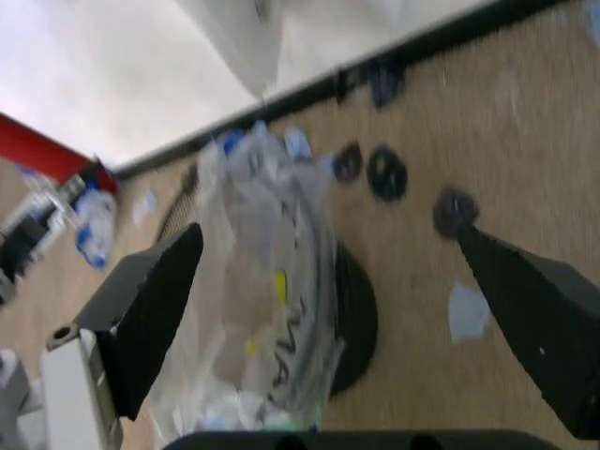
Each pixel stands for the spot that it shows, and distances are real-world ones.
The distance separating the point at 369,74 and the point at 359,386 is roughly 404 mm.
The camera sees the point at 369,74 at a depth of 547 mm.
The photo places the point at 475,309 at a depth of 421 mm.
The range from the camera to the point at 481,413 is 394 mm.
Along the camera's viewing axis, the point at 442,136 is 497 mm out.
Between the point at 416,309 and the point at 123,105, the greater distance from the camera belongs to the point at 123,105.
